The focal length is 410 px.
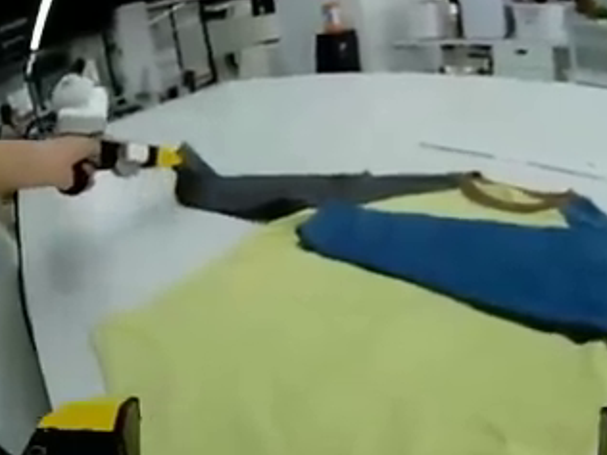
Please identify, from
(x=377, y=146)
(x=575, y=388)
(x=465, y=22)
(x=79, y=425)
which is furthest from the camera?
(x=465, y=22)

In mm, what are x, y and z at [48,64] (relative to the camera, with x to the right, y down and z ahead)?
(-3568, -2159, 4463)

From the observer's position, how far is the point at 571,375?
0.623 feet

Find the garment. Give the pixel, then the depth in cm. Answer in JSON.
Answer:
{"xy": [481, 248], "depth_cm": 31.6}

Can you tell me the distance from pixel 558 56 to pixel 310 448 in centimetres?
244.8

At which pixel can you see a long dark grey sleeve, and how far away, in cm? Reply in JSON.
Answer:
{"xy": [298, 191], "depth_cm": 51.0}

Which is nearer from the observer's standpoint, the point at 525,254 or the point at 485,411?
the point at 485,411

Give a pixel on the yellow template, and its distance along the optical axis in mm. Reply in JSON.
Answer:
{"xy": [356, 427], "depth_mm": 206}

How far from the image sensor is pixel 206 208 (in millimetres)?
529

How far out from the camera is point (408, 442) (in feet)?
0.618

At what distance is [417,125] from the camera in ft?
2.263

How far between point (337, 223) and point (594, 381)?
0.273m

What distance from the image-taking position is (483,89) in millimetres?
887

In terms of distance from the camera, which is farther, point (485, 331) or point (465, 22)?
point (465, 22)

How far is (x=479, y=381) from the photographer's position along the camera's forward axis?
0.211 metres

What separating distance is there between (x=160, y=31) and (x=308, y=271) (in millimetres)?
6126

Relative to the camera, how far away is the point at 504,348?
22.6cm

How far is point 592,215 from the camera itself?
0.319 m

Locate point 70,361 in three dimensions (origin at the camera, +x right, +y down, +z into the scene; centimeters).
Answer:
(-20.7, 11.6, 30.0)

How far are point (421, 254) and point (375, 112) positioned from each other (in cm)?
57.0
